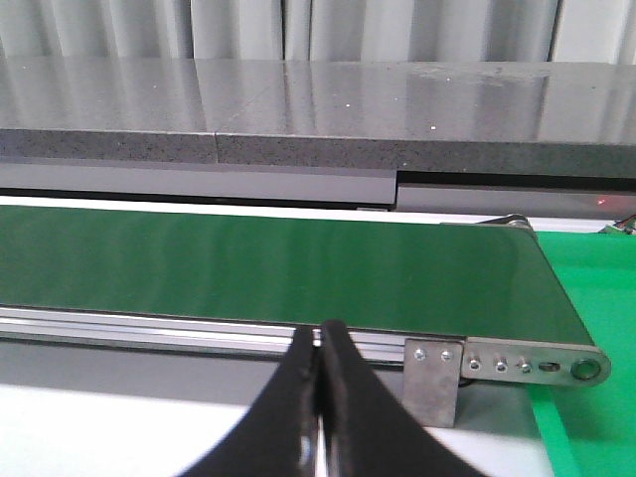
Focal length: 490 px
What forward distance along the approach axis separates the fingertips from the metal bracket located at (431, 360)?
Approximately 6.1 inches.
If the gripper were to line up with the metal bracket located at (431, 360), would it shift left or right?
Right.
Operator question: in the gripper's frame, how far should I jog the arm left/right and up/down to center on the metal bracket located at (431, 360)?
Right 2.6 inches and down 4.3 inches.
